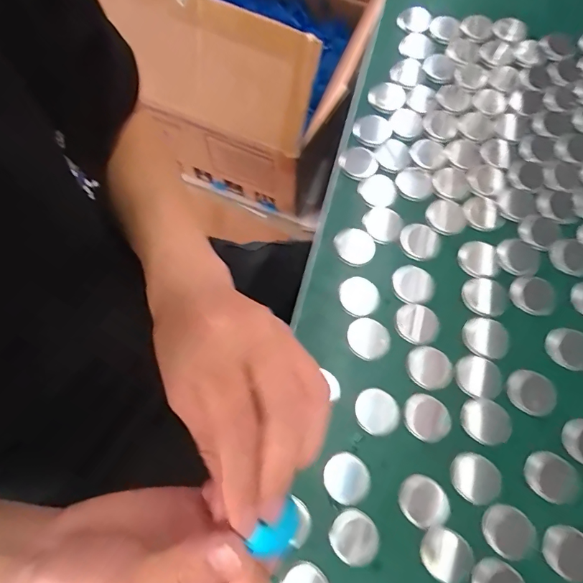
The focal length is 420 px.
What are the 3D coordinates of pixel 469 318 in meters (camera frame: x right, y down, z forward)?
(0.140, 0.021, 0.323)

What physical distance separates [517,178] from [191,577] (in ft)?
1.203

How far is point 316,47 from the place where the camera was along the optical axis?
0.492 m

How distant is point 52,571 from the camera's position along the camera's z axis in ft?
0.650

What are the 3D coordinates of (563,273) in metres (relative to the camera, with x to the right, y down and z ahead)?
(0.220, -0.014, 0.331)

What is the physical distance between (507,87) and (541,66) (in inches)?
1.71

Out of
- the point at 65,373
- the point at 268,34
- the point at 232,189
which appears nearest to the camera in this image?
the point at 65,373

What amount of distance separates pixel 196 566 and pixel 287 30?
0.535 meters

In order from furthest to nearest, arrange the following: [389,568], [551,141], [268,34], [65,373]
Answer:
[268,34]
[551,141]
[65,373]
[389,568]

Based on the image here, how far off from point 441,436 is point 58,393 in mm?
289

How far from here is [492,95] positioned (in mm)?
381

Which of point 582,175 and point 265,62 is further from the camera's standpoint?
point 265,62

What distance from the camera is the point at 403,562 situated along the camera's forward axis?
0.895 feet

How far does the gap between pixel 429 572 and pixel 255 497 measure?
0.576 feet

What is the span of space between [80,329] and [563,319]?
0.379m

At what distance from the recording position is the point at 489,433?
29.5 centimetres

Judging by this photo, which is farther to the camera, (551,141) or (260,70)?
(260,70)

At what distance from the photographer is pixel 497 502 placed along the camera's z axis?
283mm

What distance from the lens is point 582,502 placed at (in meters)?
0.280

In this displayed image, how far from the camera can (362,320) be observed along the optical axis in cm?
31.9

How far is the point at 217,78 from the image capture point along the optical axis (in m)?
0.591

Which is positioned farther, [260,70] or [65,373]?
[260,70]

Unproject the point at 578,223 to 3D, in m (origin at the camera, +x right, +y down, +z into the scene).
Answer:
(0.239, -0.056, 0.342)
